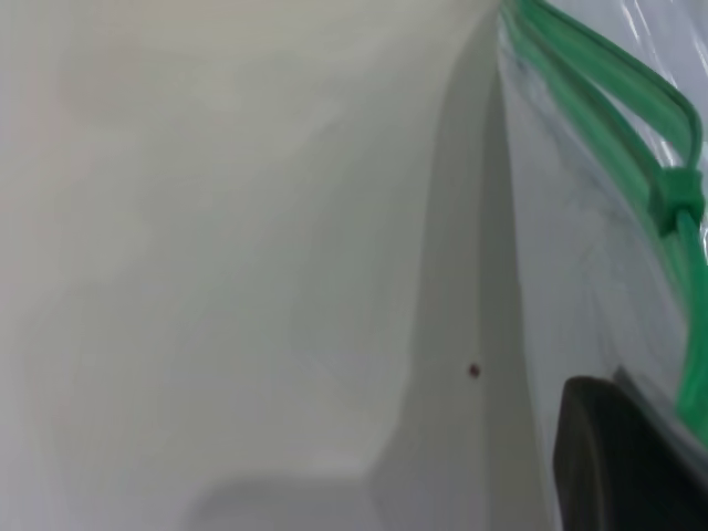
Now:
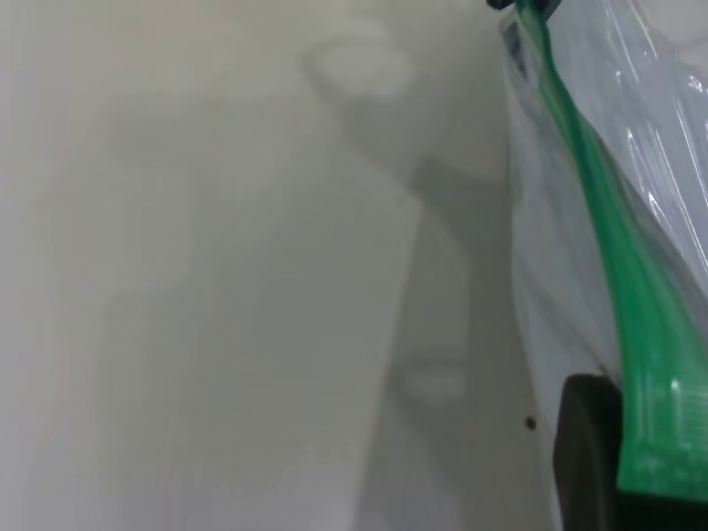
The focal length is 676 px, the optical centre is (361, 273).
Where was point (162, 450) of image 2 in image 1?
[69, 452]
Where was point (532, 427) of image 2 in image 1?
[476, 380]
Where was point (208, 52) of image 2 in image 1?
out of view
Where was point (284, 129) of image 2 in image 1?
[179, 77]
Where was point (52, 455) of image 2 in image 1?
out of view
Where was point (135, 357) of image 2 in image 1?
[30, 352]
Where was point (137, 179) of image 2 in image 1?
[14, 149]
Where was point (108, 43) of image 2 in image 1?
out of view
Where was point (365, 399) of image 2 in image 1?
[293, 371]
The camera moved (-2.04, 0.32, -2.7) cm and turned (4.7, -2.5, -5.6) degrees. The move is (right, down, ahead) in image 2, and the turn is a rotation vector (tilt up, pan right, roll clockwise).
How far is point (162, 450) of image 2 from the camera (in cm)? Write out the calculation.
Same point in image 1: (69, 452)
Lens distortion: small
With the camera's turn undone = (69, 452) rotated by (-4.7, 2.5, 5.6) degrees = (78, 480)
Parallax in x = 78 - 162 = -84 px
Pixels from centre = 78 - 361 = -283 px
Depth = (focal length × move right - pixels from centre × move ahead) / parallax = (676 × (-2.04) - (-283) × (-2.7)) / (-84) = (-1379.04 - 764.1) / (-84) = -2143.14 / (-84) = 25.5 cm
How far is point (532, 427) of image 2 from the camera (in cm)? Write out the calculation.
Same point in image 1: (476, 380)
Lens distortion: small
With the camera's turn undone = (476, 380) rotated by (-4.7, 2.5, 5.6) degrees = (495, 451)
Parallax in x = 495 - 532 = -37 px
Pixels from centre = 495 - 361 = 134 px
Depth = (focal length × move right - pixels from centre × move ahead) / parallax = (676 × (-2.04) - 134 × (-2.7)) / (-37) = (-1379.04 - (-361.8)) / (-37) = -1017.24 / (-37) = 27.5 cm
